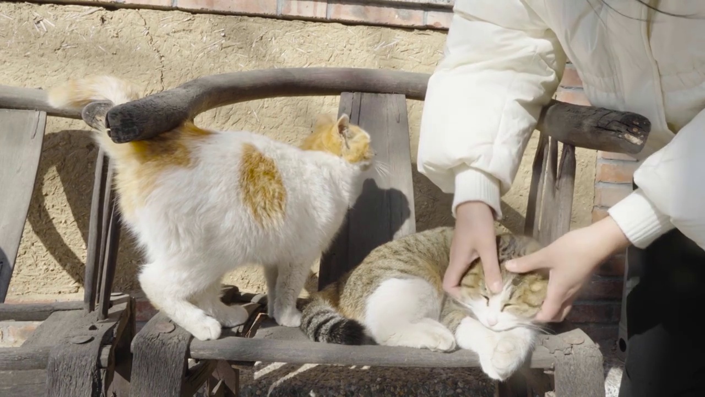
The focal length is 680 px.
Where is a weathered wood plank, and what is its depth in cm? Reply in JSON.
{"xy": [334, 353], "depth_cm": 97.4}
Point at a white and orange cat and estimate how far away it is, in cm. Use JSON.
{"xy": [226, 205], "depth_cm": 102.8}
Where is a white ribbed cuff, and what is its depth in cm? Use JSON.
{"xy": [640, 219], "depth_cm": 87.6}
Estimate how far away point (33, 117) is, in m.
1.362
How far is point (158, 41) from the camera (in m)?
1.472
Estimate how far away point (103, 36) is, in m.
1.452
